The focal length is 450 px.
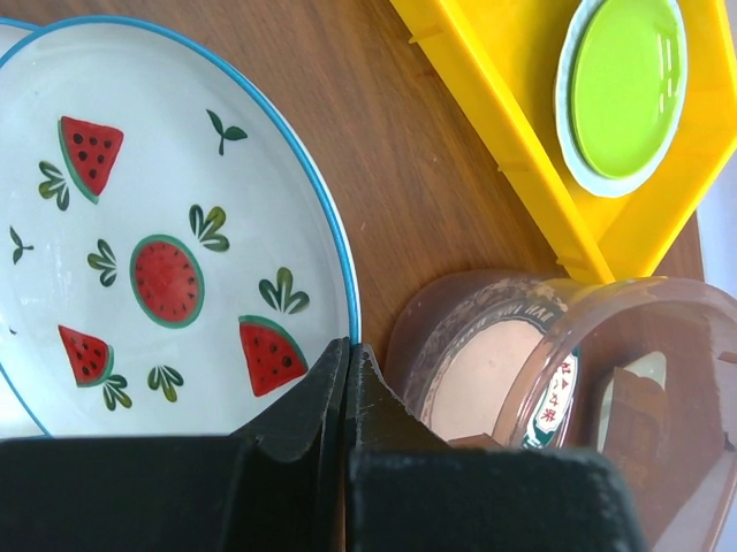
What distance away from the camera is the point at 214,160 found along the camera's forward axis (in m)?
0.160

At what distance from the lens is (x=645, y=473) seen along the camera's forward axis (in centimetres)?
45.5

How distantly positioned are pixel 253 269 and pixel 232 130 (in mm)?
49

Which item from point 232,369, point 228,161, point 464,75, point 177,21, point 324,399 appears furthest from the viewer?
point 464,75

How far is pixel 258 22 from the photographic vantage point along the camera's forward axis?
0.261 metres

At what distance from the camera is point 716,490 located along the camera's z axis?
0.408 metres

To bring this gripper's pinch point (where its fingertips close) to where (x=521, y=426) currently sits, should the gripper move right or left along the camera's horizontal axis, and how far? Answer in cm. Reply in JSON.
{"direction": "right", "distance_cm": 7.9}

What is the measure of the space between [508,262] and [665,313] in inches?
5.38

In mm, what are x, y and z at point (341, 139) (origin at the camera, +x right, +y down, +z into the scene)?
(-23, -95, 305)

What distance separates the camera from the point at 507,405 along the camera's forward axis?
22.0 centimetres

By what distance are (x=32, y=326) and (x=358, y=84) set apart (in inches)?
9.18

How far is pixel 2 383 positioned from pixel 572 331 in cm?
28.9

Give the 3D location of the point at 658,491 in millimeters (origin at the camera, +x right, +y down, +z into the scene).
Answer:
(284, 213, 445)

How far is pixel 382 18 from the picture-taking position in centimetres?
29.8

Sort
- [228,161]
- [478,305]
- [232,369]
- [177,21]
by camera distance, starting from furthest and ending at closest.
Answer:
[478,305] > [177,21] > [232,369] > [228,161]

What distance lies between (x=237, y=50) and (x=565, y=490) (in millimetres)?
288

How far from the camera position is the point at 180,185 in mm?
165

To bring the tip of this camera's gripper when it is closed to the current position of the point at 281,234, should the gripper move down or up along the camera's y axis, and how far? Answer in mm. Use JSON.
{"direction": "up", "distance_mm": 40}

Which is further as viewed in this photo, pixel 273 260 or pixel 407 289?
pixel 407 289

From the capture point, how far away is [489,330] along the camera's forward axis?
0.389 m

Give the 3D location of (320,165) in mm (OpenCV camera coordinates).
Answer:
(-37, -77, 302)

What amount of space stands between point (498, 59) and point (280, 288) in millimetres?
286

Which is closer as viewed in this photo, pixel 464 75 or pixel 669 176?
pixel 464 75

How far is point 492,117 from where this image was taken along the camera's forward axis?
315mm

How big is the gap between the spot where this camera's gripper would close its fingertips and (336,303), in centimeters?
1.9

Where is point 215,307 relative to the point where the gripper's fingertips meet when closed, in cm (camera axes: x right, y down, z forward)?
(-5.4, -1.4, 2.5)

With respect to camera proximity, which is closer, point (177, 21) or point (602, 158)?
point (177, 21)
